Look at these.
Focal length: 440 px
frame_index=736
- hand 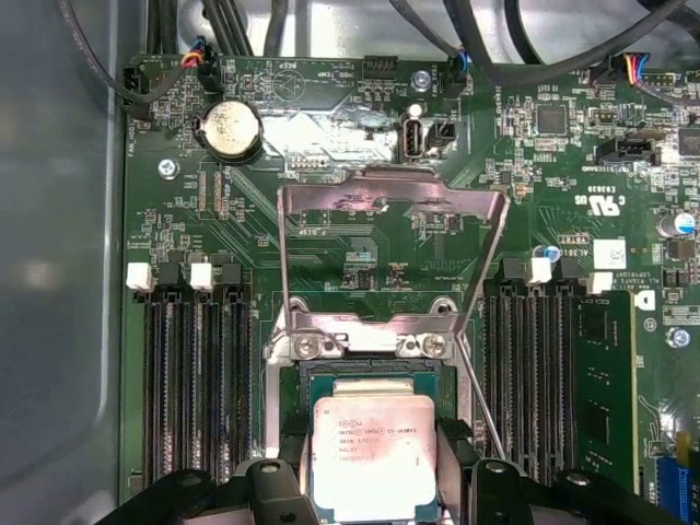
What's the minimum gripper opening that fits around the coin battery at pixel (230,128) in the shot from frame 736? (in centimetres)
2.4 cm
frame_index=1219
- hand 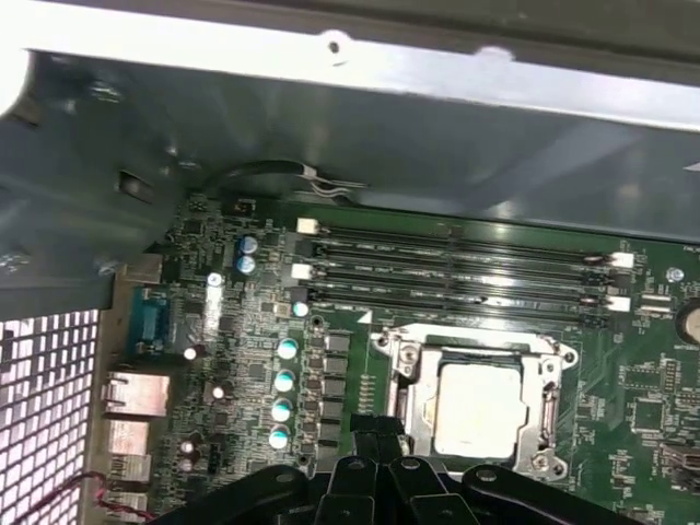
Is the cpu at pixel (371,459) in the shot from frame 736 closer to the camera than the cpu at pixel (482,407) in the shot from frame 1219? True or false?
true
